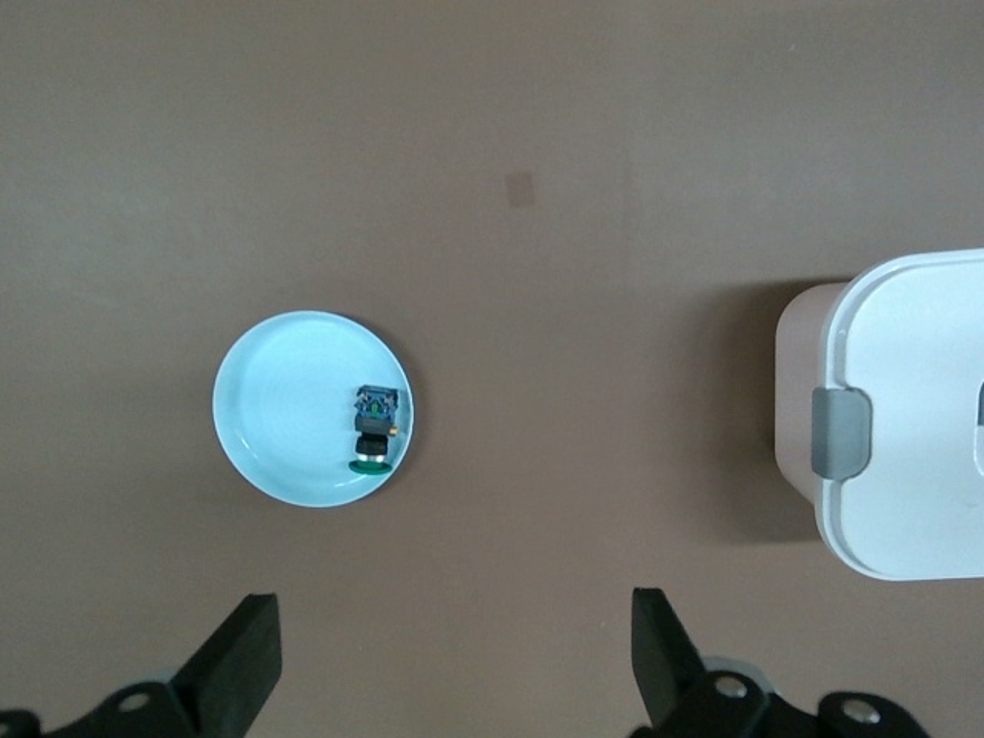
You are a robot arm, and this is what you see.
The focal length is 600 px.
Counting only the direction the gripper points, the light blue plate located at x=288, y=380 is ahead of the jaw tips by 39 cm.
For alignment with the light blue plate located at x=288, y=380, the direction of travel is left.
